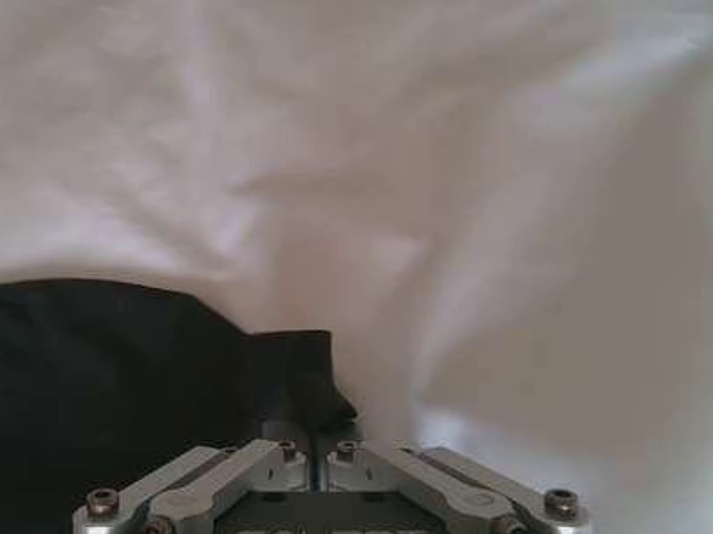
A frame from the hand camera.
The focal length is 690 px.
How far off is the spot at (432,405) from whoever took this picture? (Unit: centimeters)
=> 25.2 centimeters
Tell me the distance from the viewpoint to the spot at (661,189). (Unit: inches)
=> 10.8 inches
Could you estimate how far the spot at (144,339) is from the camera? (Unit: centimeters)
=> 32.7 centimeters
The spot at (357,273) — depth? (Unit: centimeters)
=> 30.6 centimeters
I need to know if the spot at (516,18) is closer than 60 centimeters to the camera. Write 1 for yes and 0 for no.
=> 1
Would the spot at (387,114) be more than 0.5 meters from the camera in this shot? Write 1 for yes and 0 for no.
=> 0
